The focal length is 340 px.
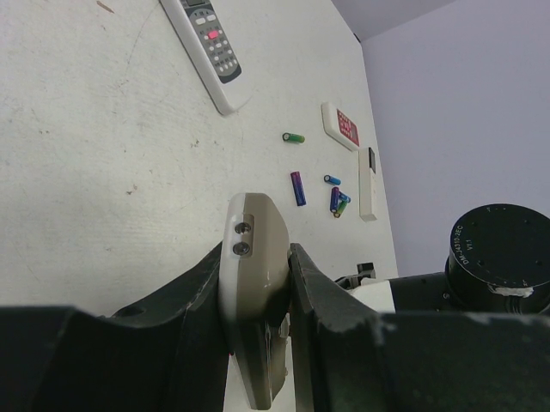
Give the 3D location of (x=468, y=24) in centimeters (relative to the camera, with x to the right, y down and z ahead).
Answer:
(44.8, -42.5, 76.5)

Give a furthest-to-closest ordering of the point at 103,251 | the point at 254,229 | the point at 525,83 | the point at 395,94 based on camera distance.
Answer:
1. the point at 395,94
2. the point at 525,83
3. the point at 103,251
4. the point at 254,229

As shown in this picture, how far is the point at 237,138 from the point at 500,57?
70.5 cm

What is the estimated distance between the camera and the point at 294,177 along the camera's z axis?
420mm

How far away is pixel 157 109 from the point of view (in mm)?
257

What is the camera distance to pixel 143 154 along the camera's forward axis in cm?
24.0

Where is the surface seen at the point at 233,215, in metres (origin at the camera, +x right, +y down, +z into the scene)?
(-0.013, 0.002, 0.112)

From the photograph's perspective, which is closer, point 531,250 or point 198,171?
point 531,250

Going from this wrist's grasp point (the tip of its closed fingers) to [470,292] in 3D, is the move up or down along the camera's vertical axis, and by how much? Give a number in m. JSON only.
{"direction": "down", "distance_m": 0.031}

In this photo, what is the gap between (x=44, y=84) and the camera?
189 mm

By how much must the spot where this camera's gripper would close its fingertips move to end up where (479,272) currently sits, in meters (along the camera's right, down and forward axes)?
(0.117, 0.017, 0.033)

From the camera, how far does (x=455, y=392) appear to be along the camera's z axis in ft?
0.094

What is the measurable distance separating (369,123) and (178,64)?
60.9cm

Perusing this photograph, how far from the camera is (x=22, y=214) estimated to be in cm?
17.0

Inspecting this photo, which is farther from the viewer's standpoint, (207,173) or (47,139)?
(207,173)

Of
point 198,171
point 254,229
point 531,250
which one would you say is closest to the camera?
point 254,229

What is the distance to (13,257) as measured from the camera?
16.3cm

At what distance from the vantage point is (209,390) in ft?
0.291

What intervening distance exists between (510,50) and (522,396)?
3.007 feet

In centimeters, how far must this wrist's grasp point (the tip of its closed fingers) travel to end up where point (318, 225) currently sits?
32.5

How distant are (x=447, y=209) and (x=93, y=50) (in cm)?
75.3

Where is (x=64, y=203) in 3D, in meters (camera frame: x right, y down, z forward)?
(-0.117, -0.003, 0.188)

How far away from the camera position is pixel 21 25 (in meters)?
0.184

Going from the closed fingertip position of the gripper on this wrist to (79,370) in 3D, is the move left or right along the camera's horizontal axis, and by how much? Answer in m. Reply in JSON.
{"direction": "left", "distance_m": 0.017}

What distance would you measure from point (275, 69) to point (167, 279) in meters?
0.314

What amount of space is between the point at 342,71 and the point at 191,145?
0.512m
